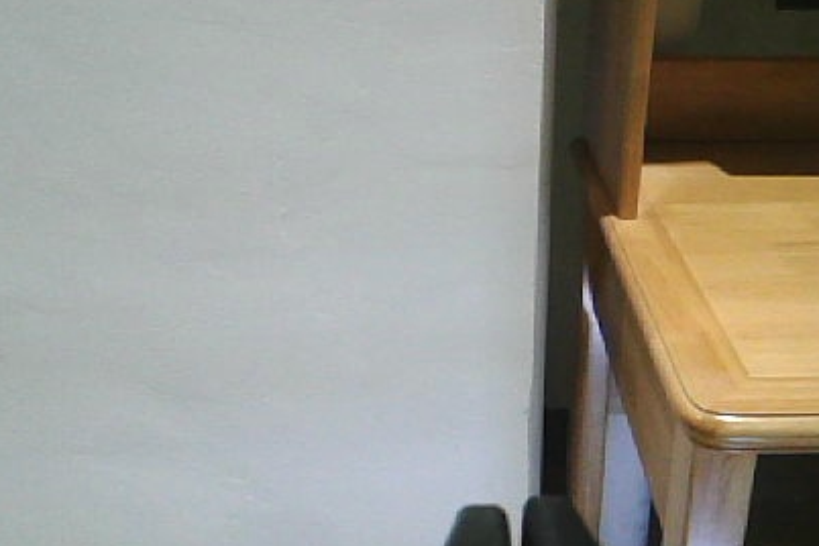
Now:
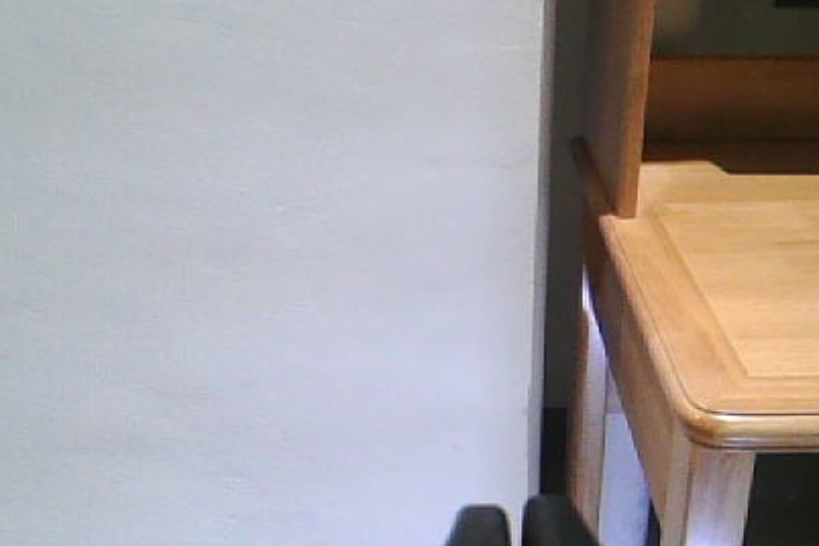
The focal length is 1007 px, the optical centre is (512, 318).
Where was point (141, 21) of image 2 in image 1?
[144, 22]
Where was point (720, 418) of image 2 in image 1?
[721, 419]
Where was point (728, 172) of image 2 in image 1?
[729, 173]
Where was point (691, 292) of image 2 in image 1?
[692, 293]
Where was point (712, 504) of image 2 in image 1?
[713, 504]
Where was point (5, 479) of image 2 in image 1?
[7, 479]
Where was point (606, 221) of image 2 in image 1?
[607, 221]
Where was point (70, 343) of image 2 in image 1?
[72, 343]
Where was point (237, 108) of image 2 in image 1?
[239, 110]
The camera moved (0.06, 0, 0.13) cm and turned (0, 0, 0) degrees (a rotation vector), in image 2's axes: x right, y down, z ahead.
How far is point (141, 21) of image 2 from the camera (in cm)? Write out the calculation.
Same point in image 1: (144, 22)
Lens distortion: small
Corrected for the turn = (144, 22) rotated by (0, 0, 0) degrees = (144, 22)
Shift in x = 144 - 141 = 3 px, too small to triangulate
Depth ≈ 70.7 cm
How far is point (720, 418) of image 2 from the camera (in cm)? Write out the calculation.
Same point in image 1: (721, 419)
Lens distortion: small
Corrected for the turn = (721, 419) rotated by (0, 0, 0) degrees = (721, 419)
Shift in x = 721 - 720 = 1 px, too small to triangulate
Depth ≈ 54.4 cm
